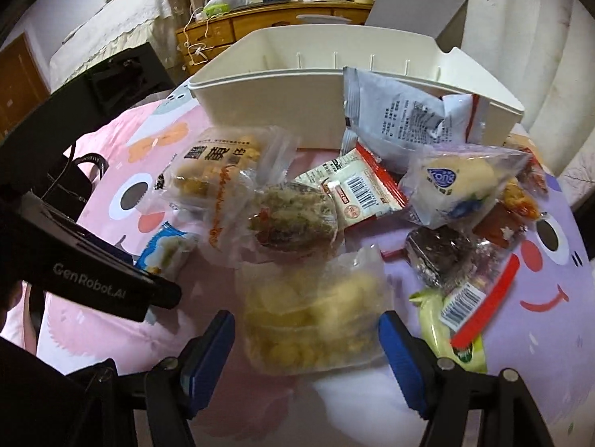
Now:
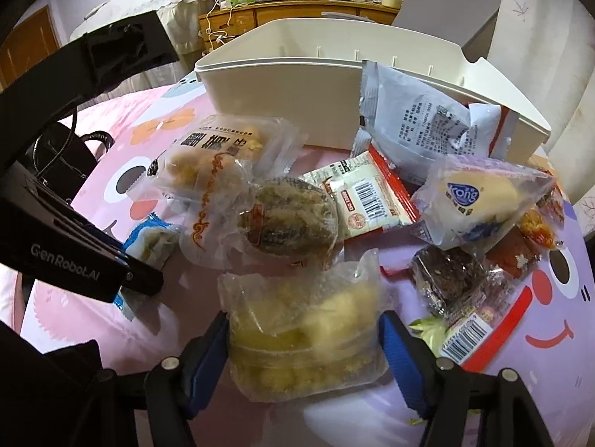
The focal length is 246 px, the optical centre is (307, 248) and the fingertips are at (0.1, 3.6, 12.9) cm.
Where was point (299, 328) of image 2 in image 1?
[306, 310]
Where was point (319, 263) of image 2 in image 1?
[323, 255]
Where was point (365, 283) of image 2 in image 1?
[365, 270]
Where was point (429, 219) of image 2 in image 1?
[416, 203]
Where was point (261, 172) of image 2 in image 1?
[263, 178]
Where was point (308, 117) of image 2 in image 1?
[299, 121]
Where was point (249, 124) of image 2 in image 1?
[245, 134]
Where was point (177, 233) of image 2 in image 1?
[194, 240]
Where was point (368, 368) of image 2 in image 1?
[369, 348]
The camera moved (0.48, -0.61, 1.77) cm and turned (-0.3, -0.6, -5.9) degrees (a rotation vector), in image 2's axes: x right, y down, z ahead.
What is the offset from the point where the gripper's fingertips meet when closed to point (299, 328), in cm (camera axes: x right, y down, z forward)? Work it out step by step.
Match in image 1: (306, 310)
Lens distortion: too large to triangulate
Estimated depth ≈ 10.8 cm
Right of the camera = (x - centre x) × depth / focal length = (299 - 307) × 10.8 / 246 = -0.4 cm
Down from the camera = (y - centre y) × depth / focal length = (328 - 248) × 10.8 / 246 = 3.5 cm
From the fingertips = (right, down, depth) - fingertips = (-0.4, 3.5, 10.8) - (0.1, 3.6, 12.9) = (-0.5, -0.1, -2.1) cm
If I closed now, would that point be between the fingertips? yes
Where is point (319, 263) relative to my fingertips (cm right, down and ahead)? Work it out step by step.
Match in image 1: (323, 255)
Lens distortion: small
With the camera's turn undone = (323, 255) rotated by (0.3, 0.6, 5.9) degrees = (325, 255)
Disparity in y = 255 - 263 = -8 px, too small to triangulate
Estimated depth ≈ 13.2 cm
Right of the camera = (x - centre x) × depth / focal length = (319 - 307) × 13.2 / 246 = 0.6 cm
Down from the camera = (y - centre y) × depth / focal length = (263 - 248) × 13.2 / 246 = 0.8 cm
From the fingertips = (right, down, depth) - fingertips = (0.6, 0.8, 13.2) - (0.1, 3.6, 12.9) = (0.5, -2.8, 0.3) cm
If I closed now, would that point be between the fingertips? no
